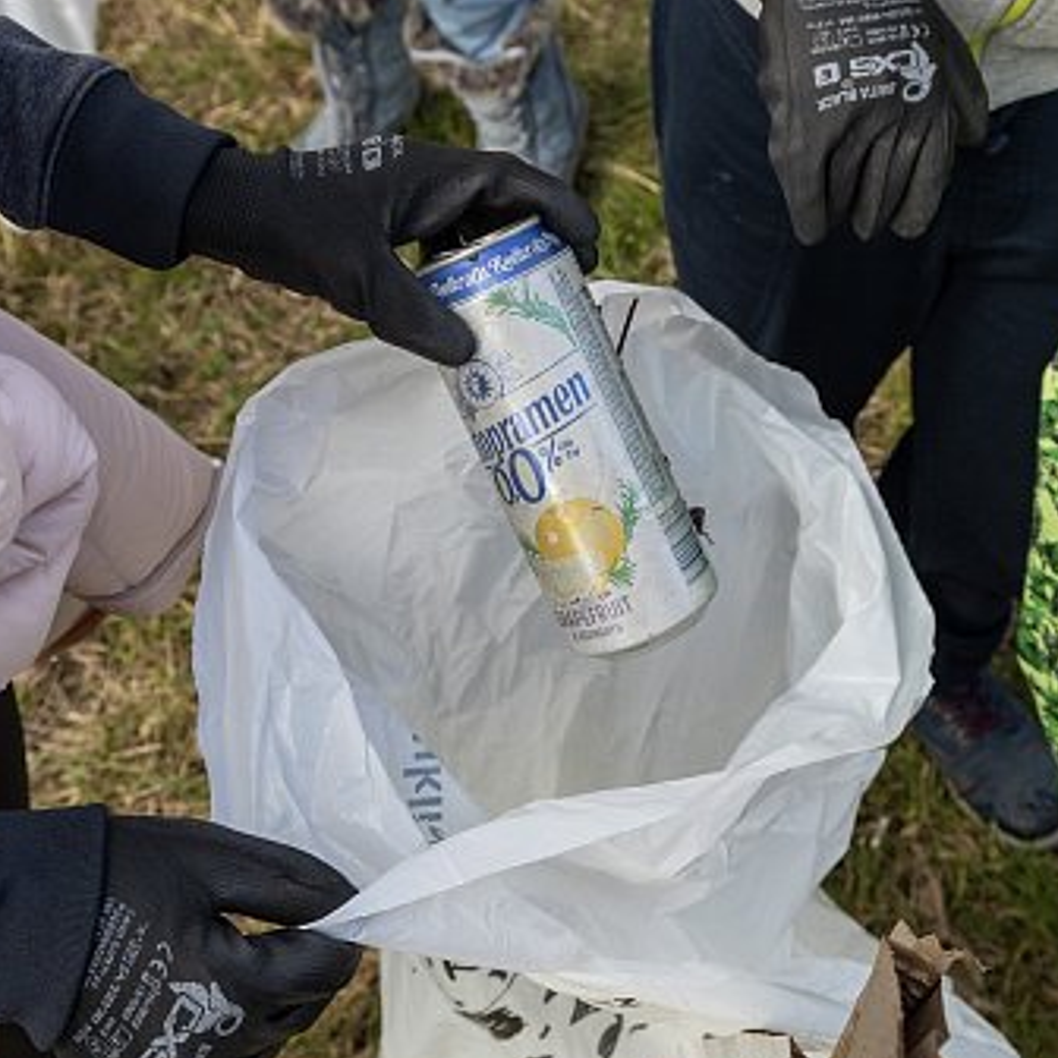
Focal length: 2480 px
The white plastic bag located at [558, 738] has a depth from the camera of 112 cm.
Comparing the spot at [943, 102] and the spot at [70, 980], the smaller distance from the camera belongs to the spot at [70, 980].
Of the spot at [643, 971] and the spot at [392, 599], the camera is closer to the spot at [643, 971].
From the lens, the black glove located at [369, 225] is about 97 cm away.
